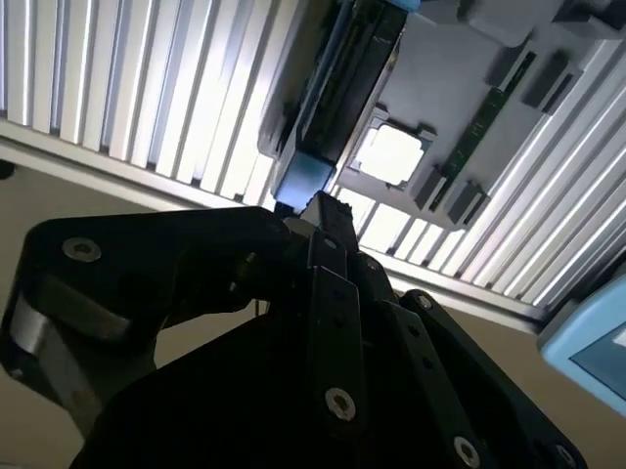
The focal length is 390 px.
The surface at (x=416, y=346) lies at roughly 89mm from the camera.
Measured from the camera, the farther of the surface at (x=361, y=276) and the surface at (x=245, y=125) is the surface at (x=245, y=125).
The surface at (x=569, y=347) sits 403mm from the camera.
